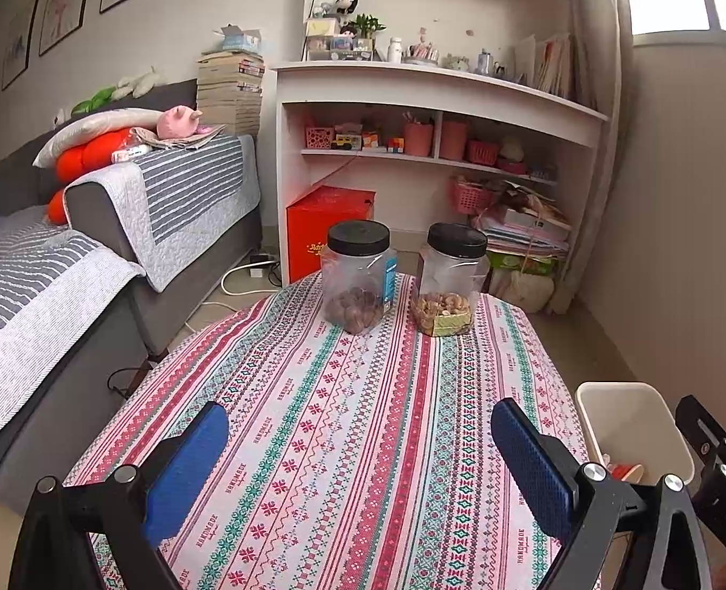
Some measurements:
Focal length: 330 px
**Question:** Give the depth of the spot at pixel 542,358 relative to the camera.
**Answer:** Estimated at 19.6 inches.

**Question:** Which object lies further away from the lens, the spot at pixel 432,317 or the spot at pixel 591,233?
**Answer:** The spot at pixel 591,233, it's more distant.

**Question:** What distance separates the spot at pixel 607,226 from the camera?
**Answer:** 34.9 inches from the camera.

**Question:** Please report how much more distance separates the camera from the spot at pixel 278,262 than from the spot at pixel 148,247.
**Answer:** About 22.0 inches further away.

